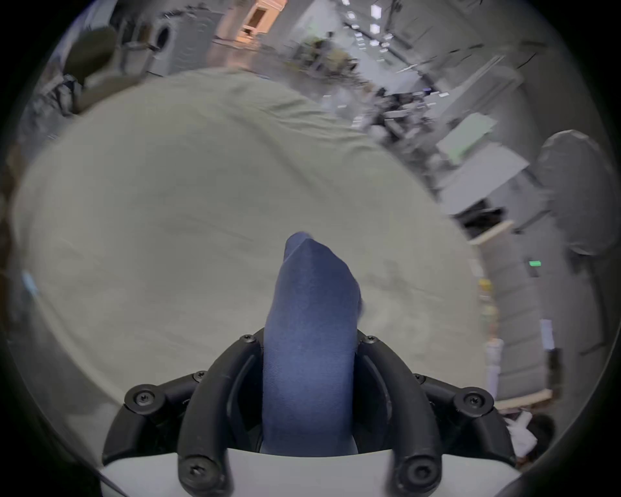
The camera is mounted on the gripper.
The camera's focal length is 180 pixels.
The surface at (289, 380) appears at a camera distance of 7.1 centimeters.
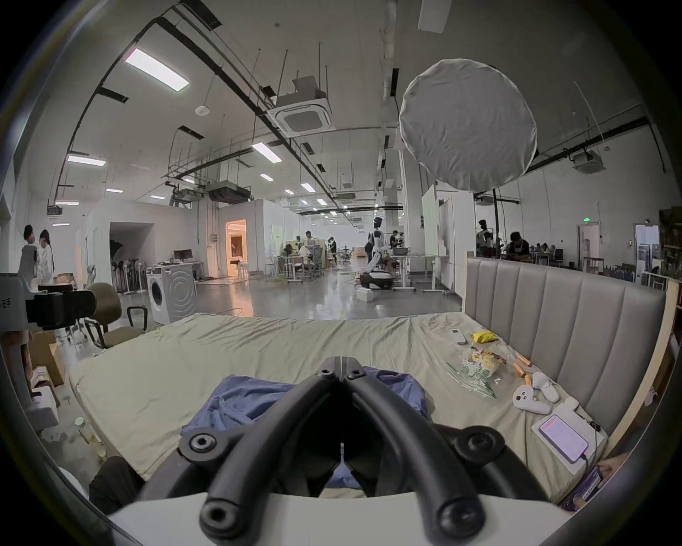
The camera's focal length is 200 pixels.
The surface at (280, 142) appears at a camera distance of 427.5 centimeters.
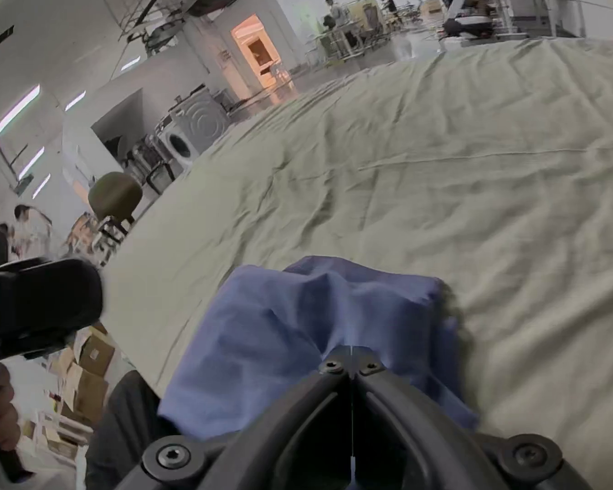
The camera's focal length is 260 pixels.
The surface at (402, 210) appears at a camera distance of 26.0 centimeters.
